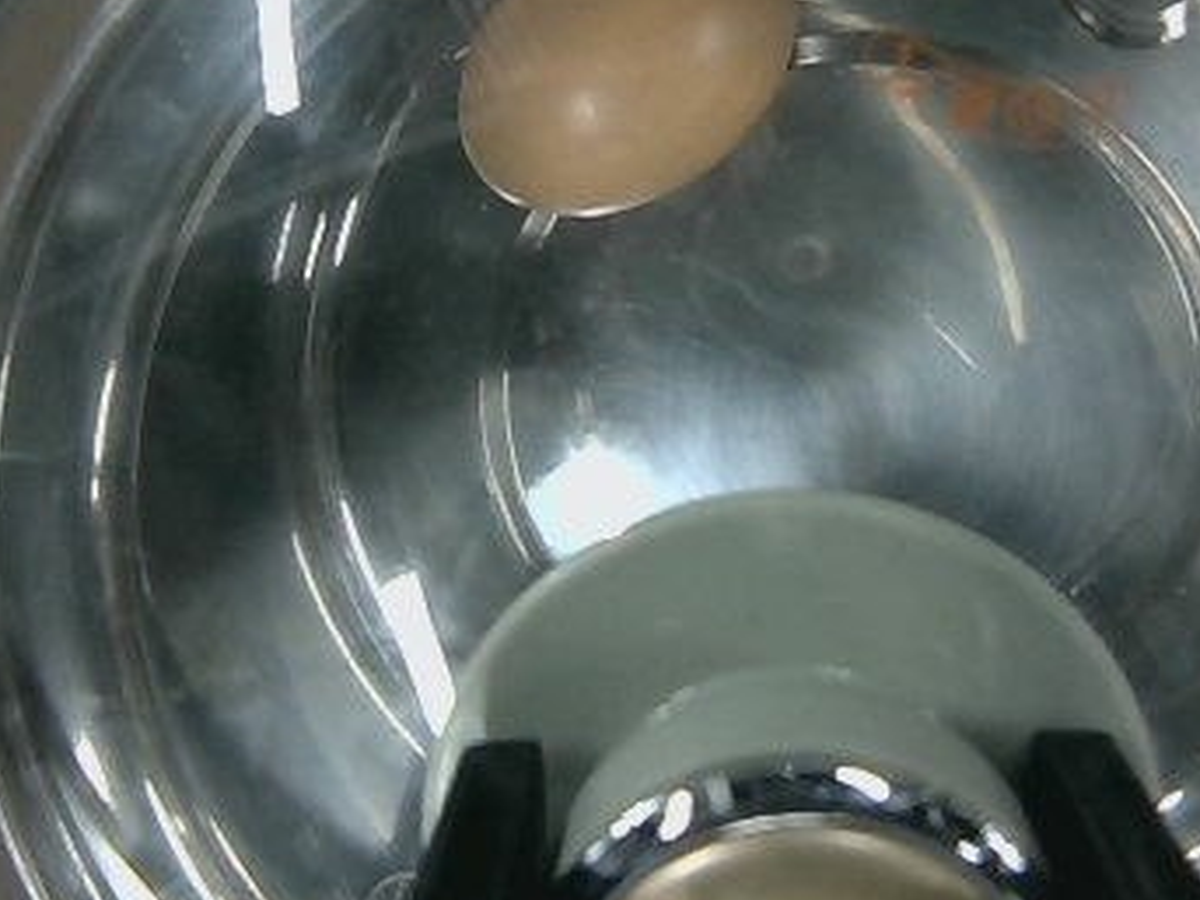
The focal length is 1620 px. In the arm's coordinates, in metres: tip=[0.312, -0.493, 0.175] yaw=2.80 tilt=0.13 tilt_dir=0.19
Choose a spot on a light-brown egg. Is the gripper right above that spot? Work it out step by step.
Light-brown egg: at (627, 64)
Spot straight below the gripper: (784, 836)
Offset right in the picture ≈ -0.027 m
Offset up in the picture ≈ 0.071 m
Picture right, in the arm's axes = (cos(yaw), sin(yaw)) = (cos(2.80), sin(2.80)) = (-0.942, 0.335)
Picture up, in the arm's axes = (-sin(yaw), cos(yaw)) = (-0.335, -0.942)
Move = offset right × picture right + offset up × picture up = -0.027 × (-0.942, 0.335) + 0.071 × (-0.335, -0.942) = (0.002, -0.076) m
New position = tip + move = (0.312, -0.493) + (0.002, -0.076) = (0.314, -0.569) m
Length of the move = √(0.002² + (-0.076)²) = 0.076 m
Lined up (within 0.02 m)? 0.076 ≥ 0.02, so no
